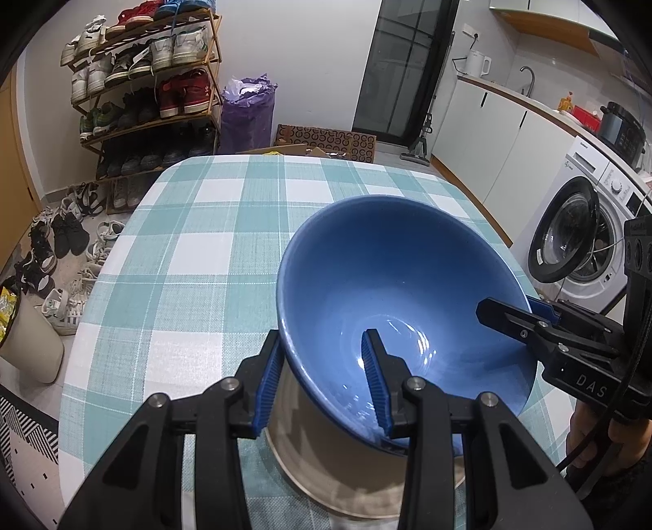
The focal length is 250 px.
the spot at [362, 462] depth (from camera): 14.5cm
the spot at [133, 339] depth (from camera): 18.9cm
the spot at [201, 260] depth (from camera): 27.2cm
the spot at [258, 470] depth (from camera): 14.3cm
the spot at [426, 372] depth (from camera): 16.7cm
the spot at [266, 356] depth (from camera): 9.5cm
